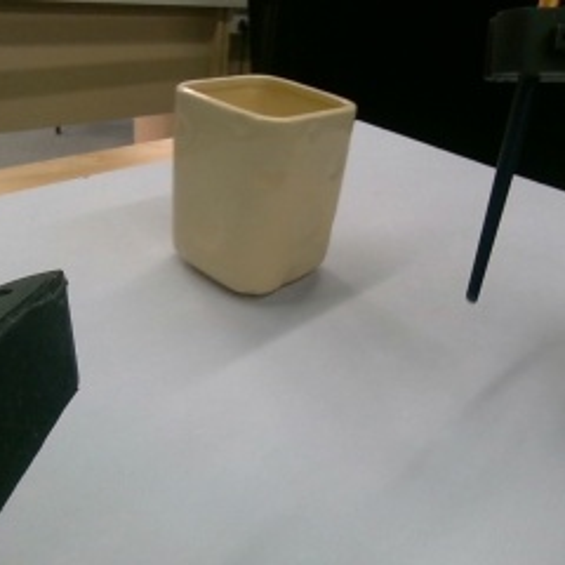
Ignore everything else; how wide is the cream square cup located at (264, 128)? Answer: 9.8 centimeters
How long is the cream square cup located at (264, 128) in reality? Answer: 14.1 centimeters
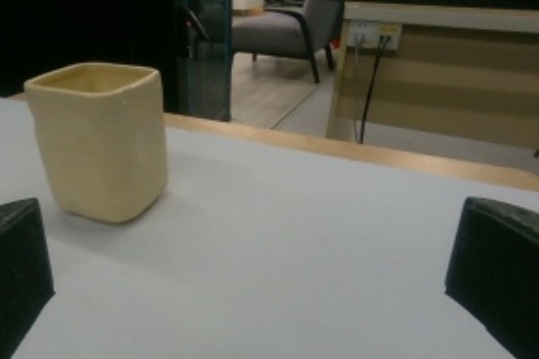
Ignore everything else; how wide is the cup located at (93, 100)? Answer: 9.7 centimeters
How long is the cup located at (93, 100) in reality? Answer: 13.9 centimeters
